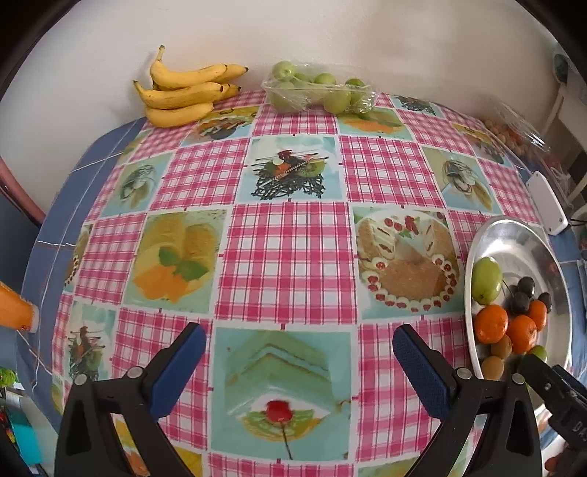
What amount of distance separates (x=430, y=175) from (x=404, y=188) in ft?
0.188

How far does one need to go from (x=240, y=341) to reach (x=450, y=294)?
0.198 m

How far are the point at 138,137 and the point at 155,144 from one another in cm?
10.2

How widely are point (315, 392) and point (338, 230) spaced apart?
148 mm

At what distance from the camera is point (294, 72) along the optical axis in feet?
0.980

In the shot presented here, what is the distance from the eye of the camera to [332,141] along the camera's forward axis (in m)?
0.274

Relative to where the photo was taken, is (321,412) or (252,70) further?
(252,70)

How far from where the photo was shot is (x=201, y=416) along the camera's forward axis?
0.473ft

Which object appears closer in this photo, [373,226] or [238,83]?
[373,226]

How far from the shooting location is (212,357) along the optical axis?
168 millimetres

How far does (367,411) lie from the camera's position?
0.469 feet

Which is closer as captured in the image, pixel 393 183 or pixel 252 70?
pixel 393 183

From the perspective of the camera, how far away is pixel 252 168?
259 millimetres

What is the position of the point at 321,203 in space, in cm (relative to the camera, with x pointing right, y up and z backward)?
(2.5, 5.7, -22.8)

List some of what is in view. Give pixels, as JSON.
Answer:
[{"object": "white box", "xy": [546, 202]}, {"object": "bowl", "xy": [513, 224]}]

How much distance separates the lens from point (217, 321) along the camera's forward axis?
182 millimetres

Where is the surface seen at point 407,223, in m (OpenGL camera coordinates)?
(0.115, 0.036, -0.214)

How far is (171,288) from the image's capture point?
0.197m
